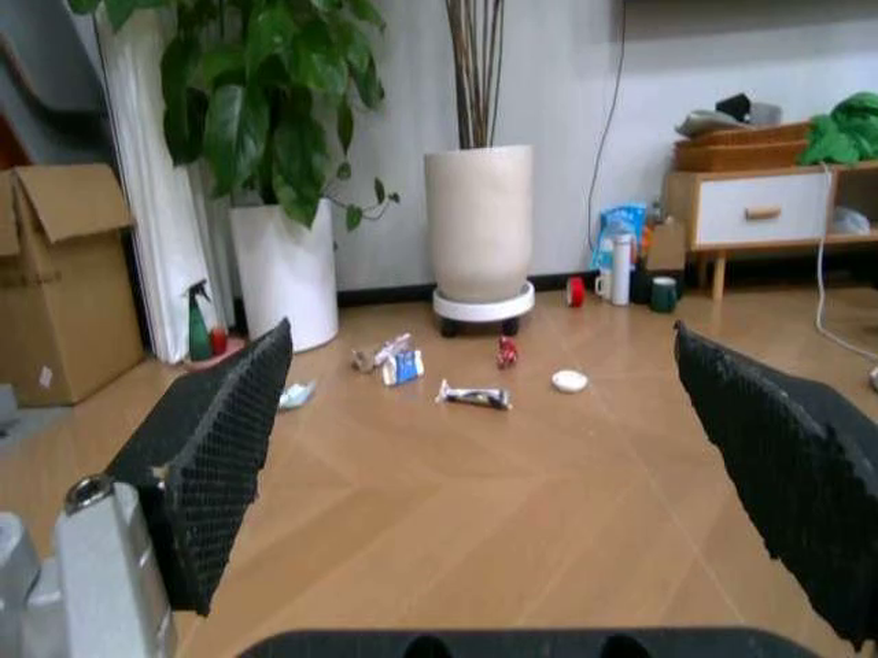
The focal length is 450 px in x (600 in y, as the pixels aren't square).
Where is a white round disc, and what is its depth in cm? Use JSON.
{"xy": [568, 380], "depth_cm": 123.4}
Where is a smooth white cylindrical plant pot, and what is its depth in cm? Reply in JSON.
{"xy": [480, 188], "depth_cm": 147.4}
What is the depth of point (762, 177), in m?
1.628
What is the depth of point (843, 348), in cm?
131.6
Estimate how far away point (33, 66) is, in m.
1.469
